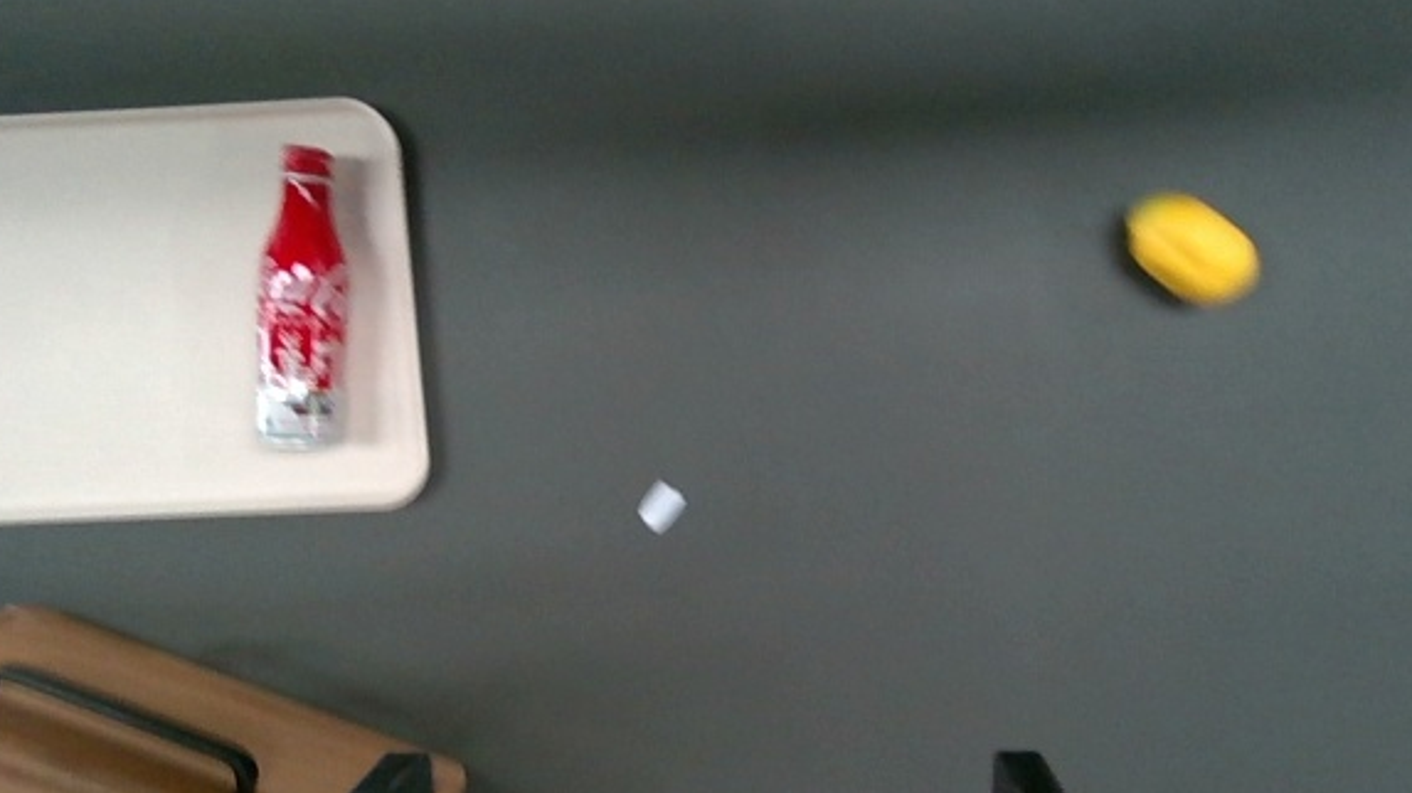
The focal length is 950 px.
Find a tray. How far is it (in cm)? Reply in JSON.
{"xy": [114, 348], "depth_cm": 63.6}
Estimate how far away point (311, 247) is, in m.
0.606
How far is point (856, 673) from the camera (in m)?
0.667
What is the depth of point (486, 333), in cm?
63.9
